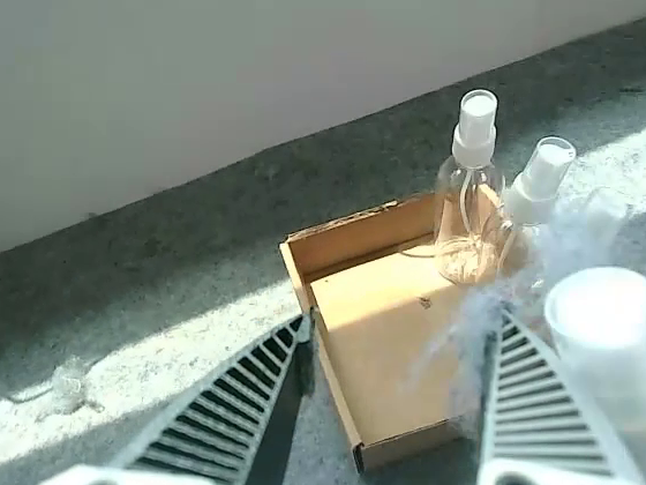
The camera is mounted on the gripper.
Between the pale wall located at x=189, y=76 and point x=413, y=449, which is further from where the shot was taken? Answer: pale wall located at x=189, y=76
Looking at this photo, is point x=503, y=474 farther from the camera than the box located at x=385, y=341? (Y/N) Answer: N
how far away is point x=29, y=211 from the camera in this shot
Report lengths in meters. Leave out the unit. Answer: 0.441
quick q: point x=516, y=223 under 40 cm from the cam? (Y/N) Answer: Y
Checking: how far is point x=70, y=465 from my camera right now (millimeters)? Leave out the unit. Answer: 321
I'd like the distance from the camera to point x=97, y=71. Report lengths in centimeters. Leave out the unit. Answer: 38.4
